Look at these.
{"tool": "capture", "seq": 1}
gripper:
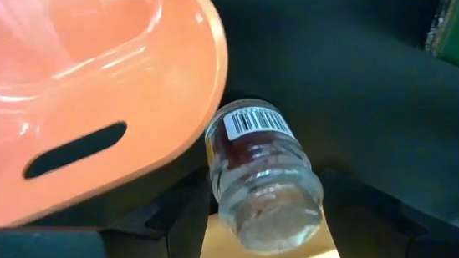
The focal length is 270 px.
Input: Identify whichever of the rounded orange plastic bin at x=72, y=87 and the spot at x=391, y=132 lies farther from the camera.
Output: The spot at x=391, y=132 lies farther out.
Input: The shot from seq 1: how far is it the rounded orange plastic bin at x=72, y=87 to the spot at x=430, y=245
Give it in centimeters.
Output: Close to 12.3 centimeters.
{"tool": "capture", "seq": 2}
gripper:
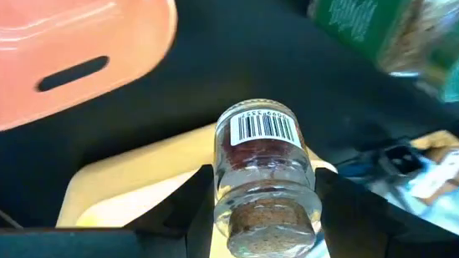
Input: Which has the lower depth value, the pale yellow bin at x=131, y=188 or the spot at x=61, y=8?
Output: Pretty sure it's the spot at x=61, y=8.
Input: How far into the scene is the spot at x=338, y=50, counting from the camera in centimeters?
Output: 22.9 centimeters.
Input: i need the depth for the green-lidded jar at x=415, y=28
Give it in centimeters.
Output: About 11.8 centimeters.
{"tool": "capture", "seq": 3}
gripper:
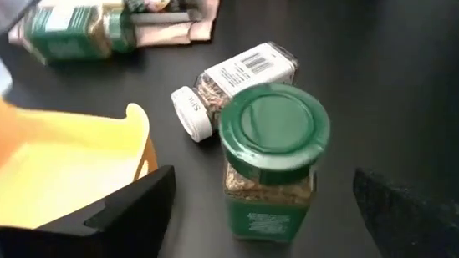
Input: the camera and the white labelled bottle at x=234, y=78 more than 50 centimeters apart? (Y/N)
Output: N
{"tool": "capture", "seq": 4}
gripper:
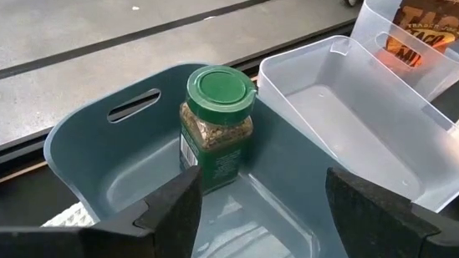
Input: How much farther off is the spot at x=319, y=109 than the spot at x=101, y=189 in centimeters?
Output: Roughly 9.5 centimeters farther from the camera.
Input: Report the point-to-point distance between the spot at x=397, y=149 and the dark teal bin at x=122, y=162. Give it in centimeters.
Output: Looks like 28.5 centimeters.
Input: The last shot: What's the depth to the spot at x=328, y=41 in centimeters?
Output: Maybe 29.4 centimeters.
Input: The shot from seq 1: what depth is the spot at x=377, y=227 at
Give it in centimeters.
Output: I'd estimate 6.5 centimeters.
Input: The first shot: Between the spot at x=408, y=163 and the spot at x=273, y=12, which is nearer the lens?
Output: The spot at x=273, y=12 is closest.
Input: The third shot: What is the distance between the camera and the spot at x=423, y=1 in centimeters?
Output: It's 35.2 centimeters away.
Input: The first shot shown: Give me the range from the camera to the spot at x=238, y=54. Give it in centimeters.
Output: The spot at x=238, y=54 sits about 11.8 centimeters away.
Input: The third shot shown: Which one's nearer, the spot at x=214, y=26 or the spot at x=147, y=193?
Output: The closer one is the spot at x=147, y=193.
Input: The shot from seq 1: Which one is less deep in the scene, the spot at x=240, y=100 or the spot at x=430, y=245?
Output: Going with the spot at x=430, y=245.
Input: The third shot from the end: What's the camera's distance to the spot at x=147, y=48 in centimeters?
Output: Approximately 11.7 centimeters.
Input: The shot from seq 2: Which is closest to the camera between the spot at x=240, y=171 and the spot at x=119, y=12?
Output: The spot at x=240, y=171, I think.
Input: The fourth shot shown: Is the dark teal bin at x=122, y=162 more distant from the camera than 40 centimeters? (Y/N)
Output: N
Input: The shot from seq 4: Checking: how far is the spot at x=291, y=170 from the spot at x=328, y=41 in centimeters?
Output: About 15.9 centimeters.
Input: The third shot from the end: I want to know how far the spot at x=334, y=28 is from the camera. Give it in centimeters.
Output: Looks like 16.6 centimeters.
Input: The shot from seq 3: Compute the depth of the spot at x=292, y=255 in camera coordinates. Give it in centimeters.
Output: I'd estimate 17.8 centimeters.
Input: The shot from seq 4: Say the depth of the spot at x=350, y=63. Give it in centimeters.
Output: The spot at x=350, y=63 sits about 30.9 centimeters away.
